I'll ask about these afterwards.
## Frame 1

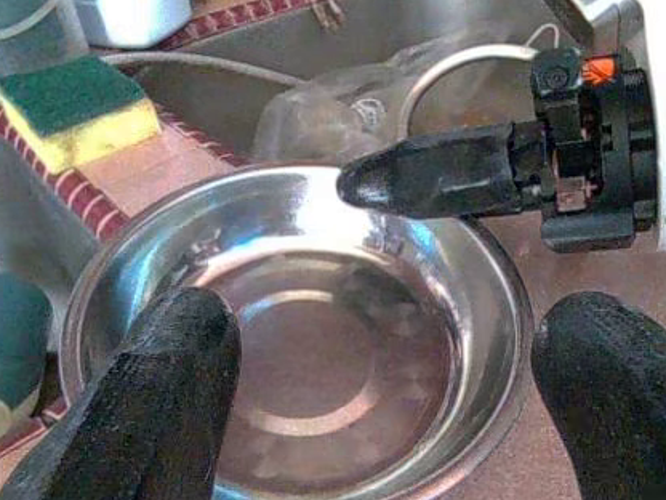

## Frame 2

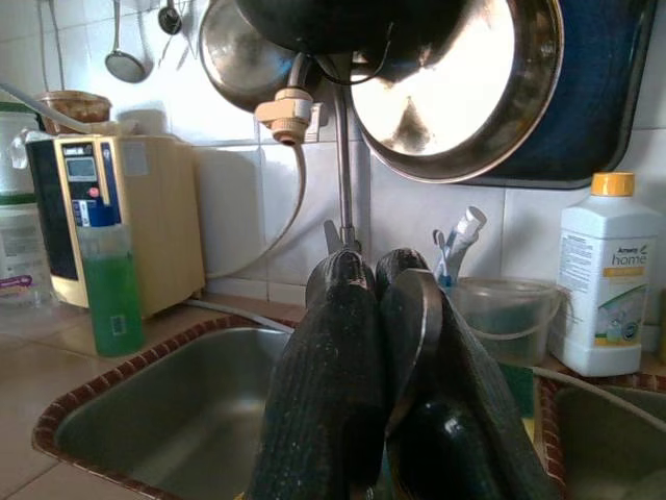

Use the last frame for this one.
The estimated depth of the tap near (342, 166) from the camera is 60.7 cm.
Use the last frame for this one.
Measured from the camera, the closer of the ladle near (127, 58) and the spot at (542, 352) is the spot at (542, 352).
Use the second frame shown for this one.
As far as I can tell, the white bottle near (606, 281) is 44.0 cm from the camera.
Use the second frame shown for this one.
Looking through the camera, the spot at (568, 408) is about 46.7 cm away.
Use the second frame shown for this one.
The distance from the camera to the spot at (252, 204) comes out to 71.9 cm.
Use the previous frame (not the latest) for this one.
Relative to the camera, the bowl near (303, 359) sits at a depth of 23.1 cm.
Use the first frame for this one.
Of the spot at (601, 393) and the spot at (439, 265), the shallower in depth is the spot at (601, 393).
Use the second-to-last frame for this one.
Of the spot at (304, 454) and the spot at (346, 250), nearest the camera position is the spot at (304, 454).
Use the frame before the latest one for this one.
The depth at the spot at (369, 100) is 60.6 cm.
